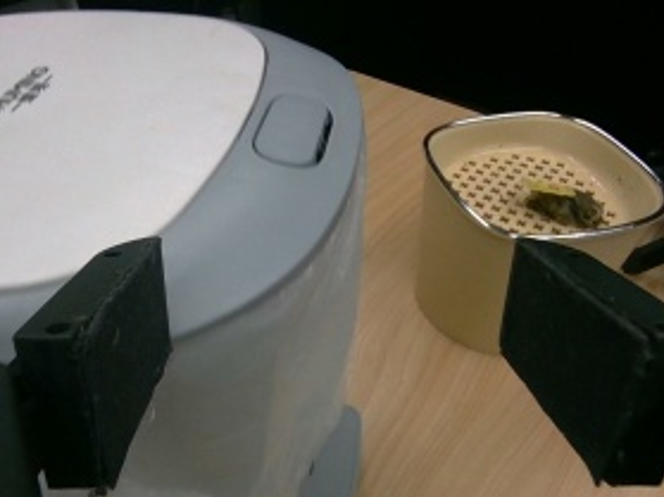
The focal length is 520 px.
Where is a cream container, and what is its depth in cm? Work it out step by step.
Location: (462, 274)
Edge pixels: (417, 276), (611, 135)
Apparent size = √((611 - 417)² + (276 - 135)²) = 240 px
Physical size ≈ 17.5 cm
Distance from the camera = focal length · physical size / apparent size = 520 · 17.5 / 240 = 37.9 cm
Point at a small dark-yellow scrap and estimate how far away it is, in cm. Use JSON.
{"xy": [562, 205], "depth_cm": 34.7}
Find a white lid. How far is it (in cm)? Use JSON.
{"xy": [36, 143], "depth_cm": 15.8}
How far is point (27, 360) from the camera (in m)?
0.070
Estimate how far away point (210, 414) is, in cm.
13.3
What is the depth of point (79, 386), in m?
0.071
